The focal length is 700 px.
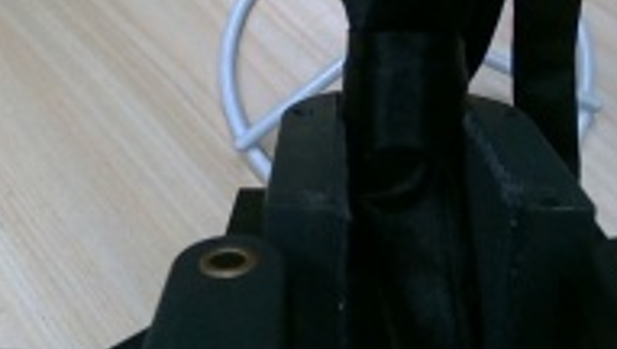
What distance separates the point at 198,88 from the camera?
0.855ft

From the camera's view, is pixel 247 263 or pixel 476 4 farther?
pixel 476 4

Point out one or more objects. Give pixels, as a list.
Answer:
- base ring [243,46]

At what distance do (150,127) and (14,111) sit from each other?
5.3 cm

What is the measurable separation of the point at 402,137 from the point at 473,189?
1.1 cm

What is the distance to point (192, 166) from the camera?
0.250 metres

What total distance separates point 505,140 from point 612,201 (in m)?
0.165

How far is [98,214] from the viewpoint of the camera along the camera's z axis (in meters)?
0.247

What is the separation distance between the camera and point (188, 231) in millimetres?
243

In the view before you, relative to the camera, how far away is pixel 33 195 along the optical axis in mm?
252

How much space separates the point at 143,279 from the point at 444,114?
168 millimetres

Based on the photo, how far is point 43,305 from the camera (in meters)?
0.238

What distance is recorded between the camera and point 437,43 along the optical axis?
0.091 m

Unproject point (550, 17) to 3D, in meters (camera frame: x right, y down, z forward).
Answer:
(0.035, -0.023, 0.099)

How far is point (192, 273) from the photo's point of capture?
0.237 feet

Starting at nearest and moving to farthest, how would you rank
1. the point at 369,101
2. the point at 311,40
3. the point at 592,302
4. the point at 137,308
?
the point at 592,302
the point at 369,101
the point at 137,308
the point at 311,40

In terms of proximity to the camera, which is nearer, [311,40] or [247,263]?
[247,263]

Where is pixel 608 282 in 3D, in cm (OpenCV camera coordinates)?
(3.0, 1.1, 6.9)
